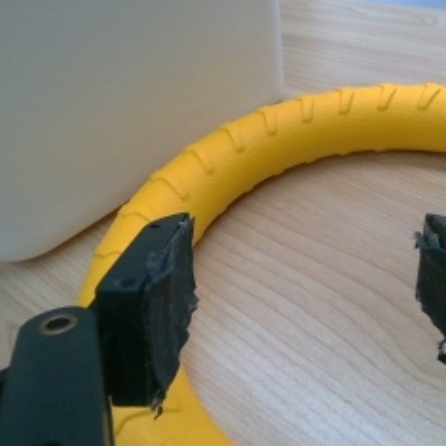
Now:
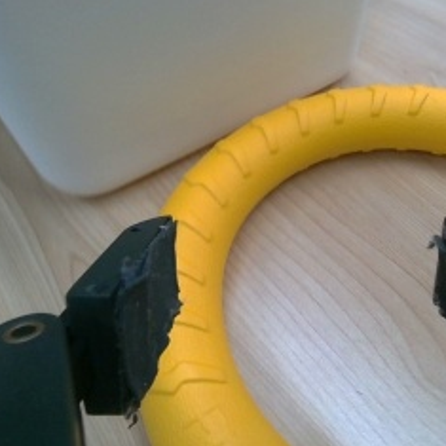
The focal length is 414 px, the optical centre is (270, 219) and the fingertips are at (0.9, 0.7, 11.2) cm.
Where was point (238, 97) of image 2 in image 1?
[165, 133]
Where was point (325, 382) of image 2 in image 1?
[307, 398]
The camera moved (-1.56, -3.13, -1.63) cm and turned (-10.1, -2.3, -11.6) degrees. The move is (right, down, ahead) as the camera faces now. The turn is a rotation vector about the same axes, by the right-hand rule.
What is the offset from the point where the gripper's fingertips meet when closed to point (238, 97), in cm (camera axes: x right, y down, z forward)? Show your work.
Match in image 1: (165, 133)
Lens distortion: small
Without the rotation = (165, 133) rotated by (10.1, 2.3, 11.6) degrees = (205, 36)
Disparity in y = 36 - 97 = -61 px
Pixels from centre = 36 - 219 = -183 px
Depth = (focal length · move down - pixels from centre · move ahead) / disparity = (414 · (-3.13) - (-183) · (-1.63)) / (-61) = (-1295.82 - 298.29) / (-61) = -1594.11 / (-61) = 26.1 cm
Right of the camera = (x - centre x) · depth / focal length = (238 - 270) · 26.1 / 414 = -2.0 cm
Down from the camera = (y - centre y) · depth / focal length = (97 - 219) · 26.1 / 414 = -7.7 cm
Offset = (right, down, depth) - fingertips = (-2.0, -7.7, 26.1) - (0.9, 0.7, 11.2) = (-2.9, -8.4, 14.9) cm
Between the fingers? no
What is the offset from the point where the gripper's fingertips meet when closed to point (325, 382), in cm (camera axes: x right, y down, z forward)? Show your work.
Match in image 1: (307, 398)
Lens distortion: small
Without the rotation = (307, 398) rotated by (10.1, 2.3, 11.6) degrees = (293, 323)
Disparity in y = 323 - 382 = -59 px
Pixels from centre = 323 - 219 = 104 px
Depth = (focal length · move down - pixels from centre · move ahead) / disparity = (414 · (-3.13) - 104 · (-1.63)) / (-59) = (-1295.82 - (-169.52)) / (-59) = -1126.3 / (-59) = 19.1 cm
Right of the camera = (x - centre x) · depth / focal length = (325 - 270) · 19.1 / 414 = 2.5 cm
Down from the camera = (y - centre y) · depth / focal length = (382 - 219) · 19.1 / 414 = 7.5 cm
Offset = (right, down, depth) - fingertips = (2.5, 7.5, 19.1) - (0.9, 0.7, 11.2) = (1.6, 6.8, 7.9) cm
Between the fingers? no
